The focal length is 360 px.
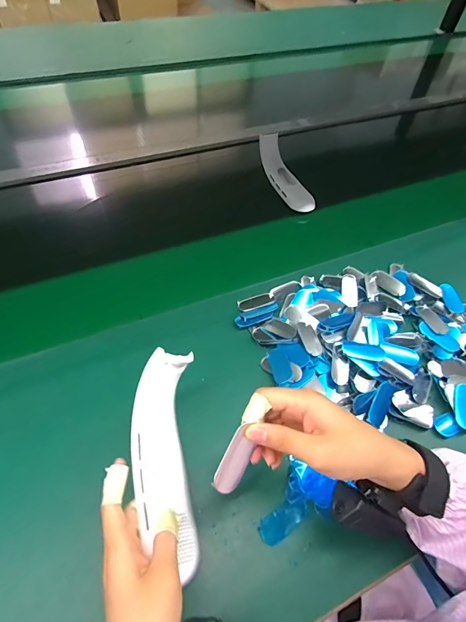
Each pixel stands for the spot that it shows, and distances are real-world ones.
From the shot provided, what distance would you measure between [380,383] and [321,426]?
217mm

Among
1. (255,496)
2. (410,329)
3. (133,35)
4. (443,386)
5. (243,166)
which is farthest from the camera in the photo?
(133,35)

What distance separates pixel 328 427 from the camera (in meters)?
0.283

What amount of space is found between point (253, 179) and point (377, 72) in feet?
7.010

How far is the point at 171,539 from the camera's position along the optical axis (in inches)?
11.29

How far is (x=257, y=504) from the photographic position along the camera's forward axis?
39.2 cm

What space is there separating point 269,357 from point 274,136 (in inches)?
19.41

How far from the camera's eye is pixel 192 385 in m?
0.473

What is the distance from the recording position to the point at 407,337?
0.517m

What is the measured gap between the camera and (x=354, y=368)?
1.535ft

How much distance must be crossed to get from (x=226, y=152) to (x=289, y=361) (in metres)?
0.466

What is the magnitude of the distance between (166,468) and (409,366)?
0.342 m

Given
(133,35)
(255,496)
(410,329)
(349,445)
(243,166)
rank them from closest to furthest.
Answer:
(349,445) < (255,496) < (410,329) < (243,166) < (133,35)

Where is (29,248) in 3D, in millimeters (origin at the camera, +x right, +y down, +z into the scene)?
(-811, -249, 1444)

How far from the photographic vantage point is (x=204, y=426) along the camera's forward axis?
17.52 inches

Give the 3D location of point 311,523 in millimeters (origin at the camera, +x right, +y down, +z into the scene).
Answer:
(83, 223, 381)

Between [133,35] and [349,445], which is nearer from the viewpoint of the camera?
[349,445]

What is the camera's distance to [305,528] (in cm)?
37.9

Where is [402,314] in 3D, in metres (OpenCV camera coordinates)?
(0.256, 0.005, 0.547)

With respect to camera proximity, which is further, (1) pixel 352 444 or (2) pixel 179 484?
(2) pixel 179 484

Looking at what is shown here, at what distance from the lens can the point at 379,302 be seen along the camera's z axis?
1.814ft

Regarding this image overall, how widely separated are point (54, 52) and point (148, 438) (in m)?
2.084

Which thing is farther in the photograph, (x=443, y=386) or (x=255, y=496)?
(x=443, y=386)
